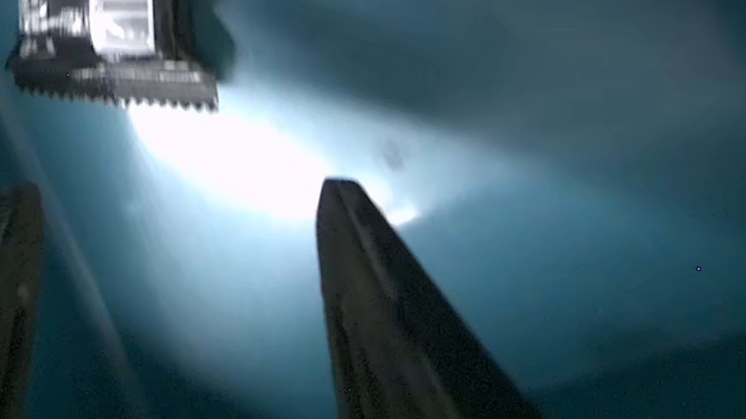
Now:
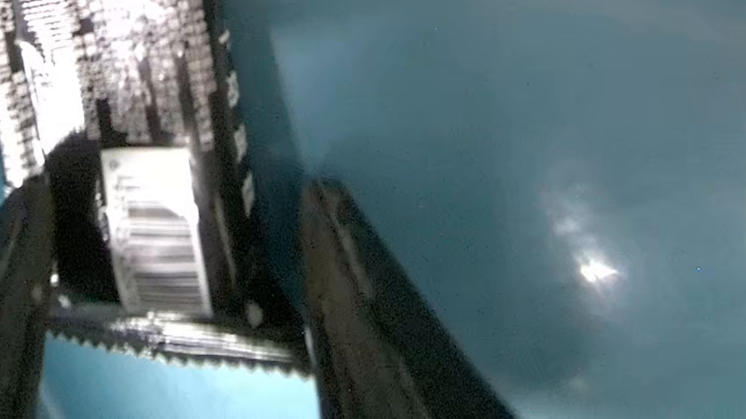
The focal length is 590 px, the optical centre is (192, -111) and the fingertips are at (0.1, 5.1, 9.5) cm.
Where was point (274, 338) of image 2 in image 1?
[196, 72]
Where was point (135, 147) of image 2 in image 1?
out of view
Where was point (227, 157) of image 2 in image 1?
out of view
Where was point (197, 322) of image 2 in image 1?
[142, 61]
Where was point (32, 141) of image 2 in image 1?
out of view
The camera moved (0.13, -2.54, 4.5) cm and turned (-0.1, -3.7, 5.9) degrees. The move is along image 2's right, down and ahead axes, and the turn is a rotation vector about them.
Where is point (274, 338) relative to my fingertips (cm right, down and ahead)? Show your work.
In image 1: (196, 72)
Lens distortion: small
Corrected for the turn = (196, 72) rotated by (0.1, 3.7, -5.9) degrees = (253, 68)
Parallax in y = 68 − 338 = -270 px
Pixels from centre = 68 − (-111) = 179 px
Depth = (focal length × move down − pixels from centre × move ahead) / parallax = (590 × (-2.54) − 179 × 4.5) / (-270) = (-1498.6 − 805.5) / (-270) = -2304.1 / (-270) = 8.5 cm
Right of the camera ≈ 1.2 cm
Down from the camera ≈ 6.1 cm
Offset = (right, down, depth) − fingertips = (1.2, 6.1, 8.5) − (0.1, 5.1, 9.5) = (1.1, 1.0, -1.0) cm
Between the fingers? yes
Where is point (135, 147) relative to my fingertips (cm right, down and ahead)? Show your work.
In image 1: out of view, so can't triangulate
Depth by eye ≈ 9.4 cm
Right of the camera ≈ -0.9 cm
Down from the camera ≈ 3.8 cm
Offset = (right, down, depth) − fingertips = (-0.9, 3.8, 9.4) − (0.1, 5.1, 9.5) = (-1.0, -1.3, -0.1) cm
Between the fingers? maybe
